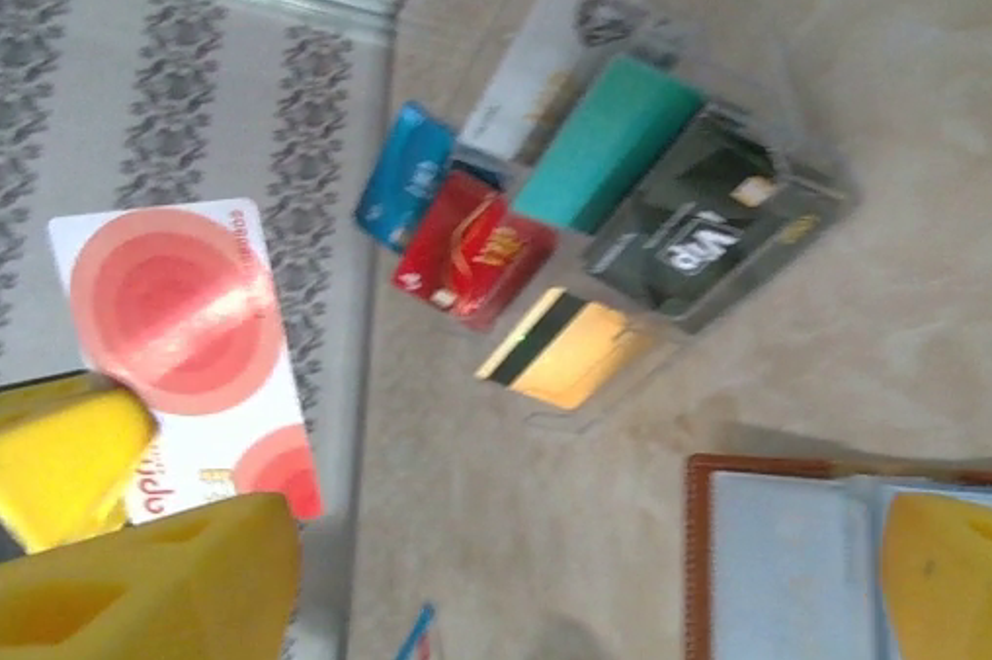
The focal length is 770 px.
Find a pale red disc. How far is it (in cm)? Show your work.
Location: (176, 311)
Opposite edges: (86, 243), (268, 374)
Span in pixels = sqrt((268 - 86)^2 + (374 - 243)^2) = 224 px
Physical span: about 5.4 cm
Depth = focal length * physical span / span in pixels = 770 * 5.4 / 224 = 18.6 cm
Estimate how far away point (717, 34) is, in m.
0.328
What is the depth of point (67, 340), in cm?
68.0
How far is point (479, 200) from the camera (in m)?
0.324
